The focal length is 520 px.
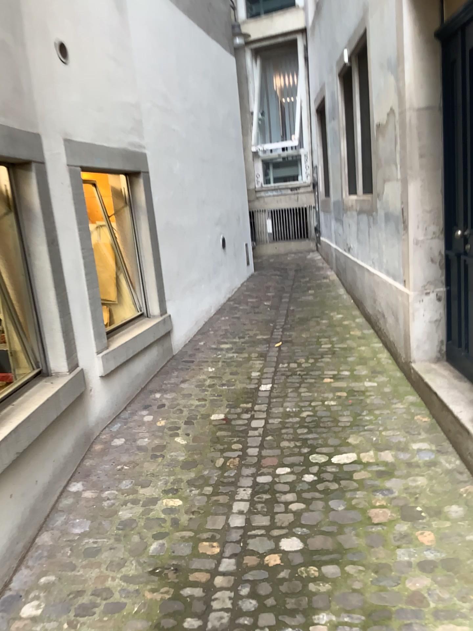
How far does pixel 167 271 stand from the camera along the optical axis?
454cm

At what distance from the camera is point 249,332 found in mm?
4883

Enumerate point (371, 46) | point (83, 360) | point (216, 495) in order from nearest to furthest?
point (216, 495) < point (83, 360) < point (371, 46)

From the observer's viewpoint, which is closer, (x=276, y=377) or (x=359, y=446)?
(x=359, y=446)

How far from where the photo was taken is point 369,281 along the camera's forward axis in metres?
4.58

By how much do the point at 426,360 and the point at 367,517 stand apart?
1417 millimetres

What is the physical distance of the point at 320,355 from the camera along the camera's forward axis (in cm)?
422

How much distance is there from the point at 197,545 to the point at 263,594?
1.31 feet

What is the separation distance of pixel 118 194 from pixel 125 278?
67cm

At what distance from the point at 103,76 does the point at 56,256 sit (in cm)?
145

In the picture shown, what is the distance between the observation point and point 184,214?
493 cm

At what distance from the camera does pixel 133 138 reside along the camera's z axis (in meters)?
3.94

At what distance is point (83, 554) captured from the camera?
7.47ft

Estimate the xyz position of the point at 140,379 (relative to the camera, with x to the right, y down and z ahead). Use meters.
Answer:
(-0.71, 0.53, 3.89)

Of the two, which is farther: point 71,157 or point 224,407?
point 224,407

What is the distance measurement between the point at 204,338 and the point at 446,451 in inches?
101

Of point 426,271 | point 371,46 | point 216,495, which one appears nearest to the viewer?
point 216,495

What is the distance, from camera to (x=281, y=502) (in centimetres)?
249

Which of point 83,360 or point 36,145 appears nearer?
point 36,145

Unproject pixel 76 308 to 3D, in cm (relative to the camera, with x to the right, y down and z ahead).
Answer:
(-91, 0, 300)

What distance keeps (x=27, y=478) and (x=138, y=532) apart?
557mm

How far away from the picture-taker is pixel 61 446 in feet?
9.14

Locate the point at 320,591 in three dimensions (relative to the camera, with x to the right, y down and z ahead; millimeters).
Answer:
(319, 1064, 1965)
